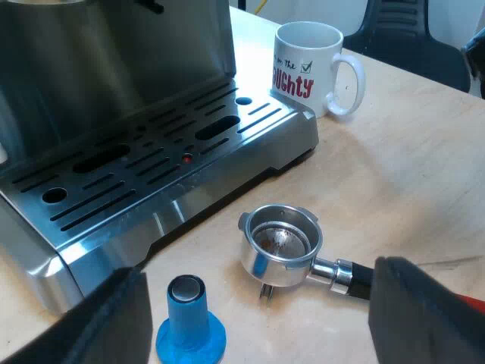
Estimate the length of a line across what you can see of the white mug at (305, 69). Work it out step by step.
Physical size ≈ 10.9 cm
Endpoints: (273, 67), (364, 73)
Apparent size = √((364 - 273)² + (73 - 67)²) = 91 px
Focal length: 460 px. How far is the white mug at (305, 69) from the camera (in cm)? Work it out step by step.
Depth = focal length · physical size / apparent size = 460 · 10.9 / 91 = 55.1 cm
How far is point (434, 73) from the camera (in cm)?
103.7
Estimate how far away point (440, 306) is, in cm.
8.8
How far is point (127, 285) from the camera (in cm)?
10.2
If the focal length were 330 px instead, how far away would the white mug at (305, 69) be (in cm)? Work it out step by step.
Depth = focal length · physical size / apparent size = 330 · 10.9 / 91 = 39.5 cm
